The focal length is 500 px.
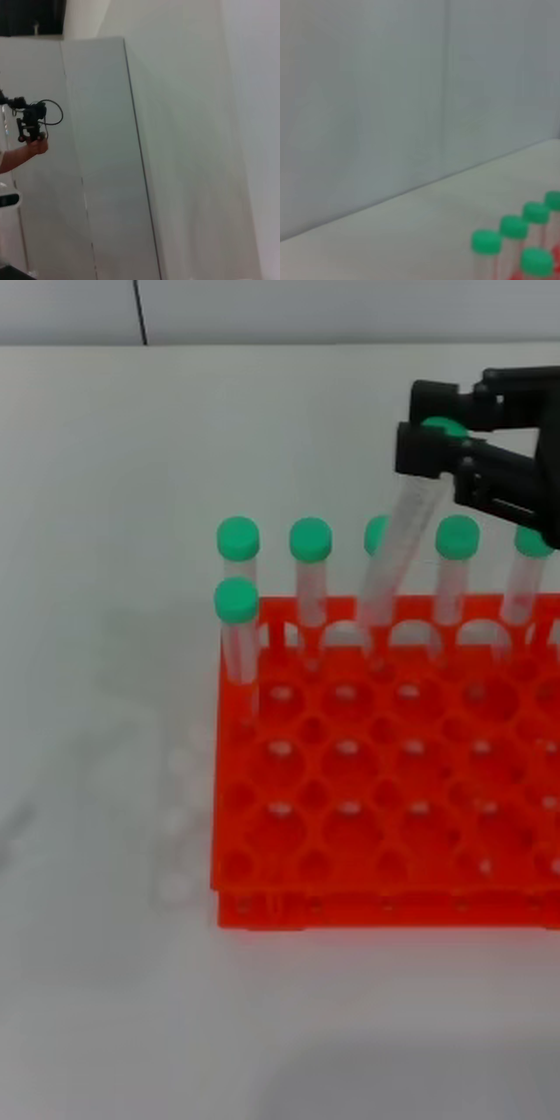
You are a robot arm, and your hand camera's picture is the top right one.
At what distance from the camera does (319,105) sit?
0.578 meters

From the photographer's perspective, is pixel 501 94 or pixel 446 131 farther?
pixel 501 94

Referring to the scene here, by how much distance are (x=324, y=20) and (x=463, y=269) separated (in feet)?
1.023

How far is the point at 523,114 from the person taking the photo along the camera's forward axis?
36.33 inches

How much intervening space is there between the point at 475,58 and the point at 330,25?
0.283 meters

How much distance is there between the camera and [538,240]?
409 mm

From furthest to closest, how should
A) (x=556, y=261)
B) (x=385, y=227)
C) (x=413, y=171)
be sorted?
(x=413, y=171)
(x=385, y=227)
(x=556, y=261)

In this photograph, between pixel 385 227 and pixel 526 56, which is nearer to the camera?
pixel 385 227

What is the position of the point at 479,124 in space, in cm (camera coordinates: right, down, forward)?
(9.8, -2.5, 82.8)

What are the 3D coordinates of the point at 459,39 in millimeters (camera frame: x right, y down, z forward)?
(57, -148, 737)

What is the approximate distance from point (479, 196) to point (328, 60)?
0.302m

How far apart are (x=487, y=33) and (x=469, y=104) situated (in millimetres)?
113

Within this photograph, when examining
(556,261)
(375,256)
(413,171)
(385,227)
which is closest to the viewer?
(556,261)

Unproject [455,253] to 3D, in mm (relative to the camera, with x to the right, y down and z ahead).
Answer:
(39, 128, 570)

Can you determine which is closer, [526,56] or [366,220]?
[366,220]

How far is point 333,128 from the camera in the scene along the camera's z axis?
60.3cm

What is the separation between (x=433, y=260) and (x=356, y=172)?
16.4 centimetres

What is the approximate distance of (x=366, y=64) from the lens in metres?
0.617

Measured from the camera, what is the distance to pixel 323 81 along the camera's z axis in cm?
57.4

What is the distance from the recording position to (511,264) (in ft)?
1.270

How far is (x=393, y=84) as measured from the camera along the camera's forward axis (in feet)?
2.161

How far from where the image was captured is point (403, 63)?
26.17 inches

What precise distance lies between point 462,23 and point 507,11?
0.374 feet
